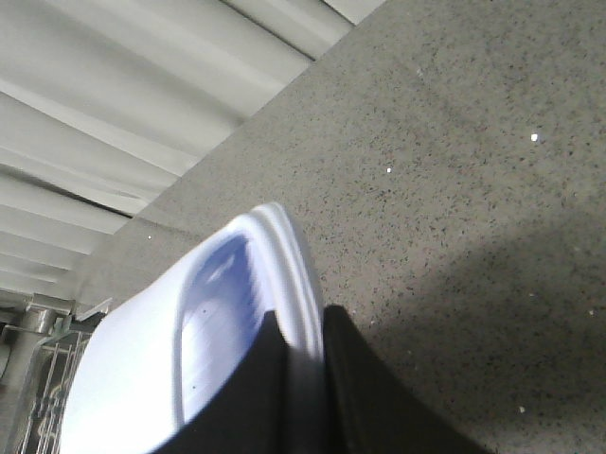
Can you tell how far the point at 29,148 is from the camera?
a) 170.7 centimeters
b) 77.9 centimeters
b) 77.9 centimeters
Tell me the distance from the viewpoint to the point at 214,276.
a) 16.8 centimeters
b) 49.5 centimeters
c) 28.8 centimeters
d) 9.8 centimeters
a) 16.8 centimeters
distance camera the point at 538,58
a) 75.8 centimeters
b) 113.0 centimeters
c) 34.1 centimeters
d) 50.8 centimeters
c) 34.1 centimeters
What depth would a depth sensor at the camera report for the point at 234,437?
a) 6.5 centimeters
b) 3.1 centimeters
a) 6.5 centimeters
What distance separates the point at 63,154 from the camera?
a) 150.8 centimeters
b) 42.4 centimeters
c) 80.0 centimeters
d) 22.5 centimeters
c) 80.0 centimeters
